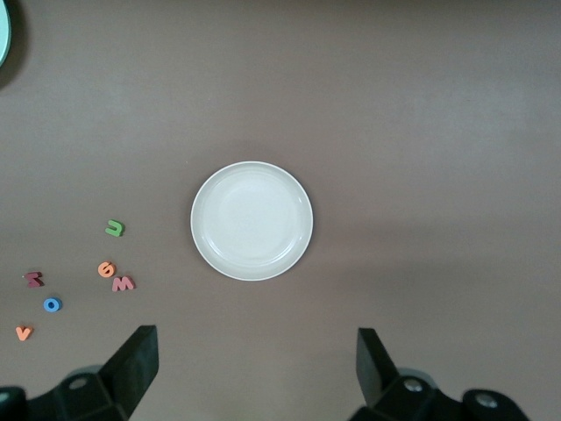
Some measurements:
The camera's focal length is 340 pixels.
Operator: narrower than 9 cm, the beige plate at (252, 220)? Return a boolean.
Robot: false
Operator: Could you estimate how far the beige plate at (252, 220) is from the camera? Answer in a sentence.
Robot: The depth of the beige plate at (252, 220) is 22.5 in.
